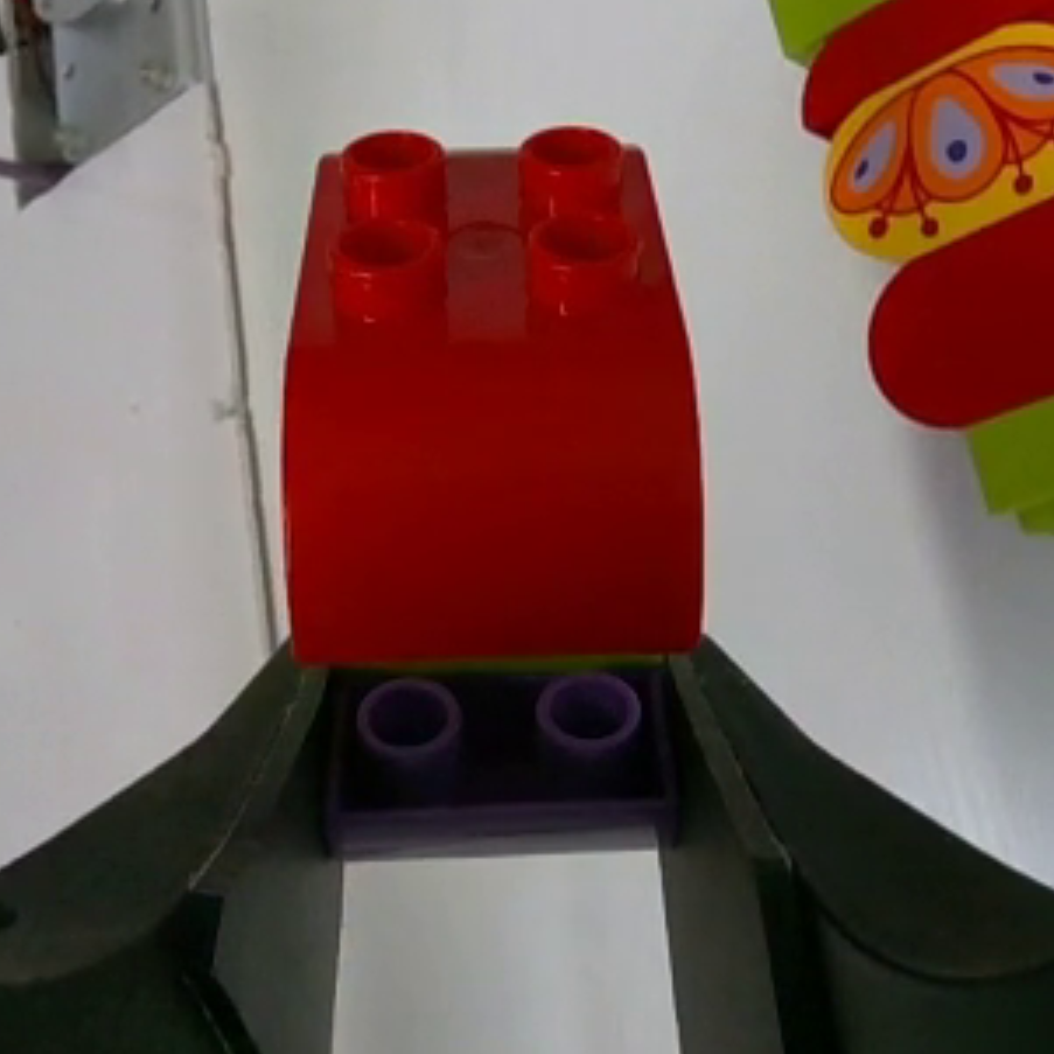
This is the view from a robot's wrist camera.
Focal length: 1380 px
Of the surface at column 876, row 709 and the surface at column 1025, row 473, the surface at column 876, row 709 is lower.
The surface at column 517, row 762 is 20.4 cm above the table.
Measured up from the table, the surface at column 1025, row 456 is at 3.0 cm.
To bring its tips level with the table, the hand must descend 18.7 cm.
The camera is 30.1 cm above the table.
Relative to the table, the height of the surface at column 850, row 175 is 3.1 cm.
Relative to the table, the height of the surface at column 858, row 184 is 3.1 cm.
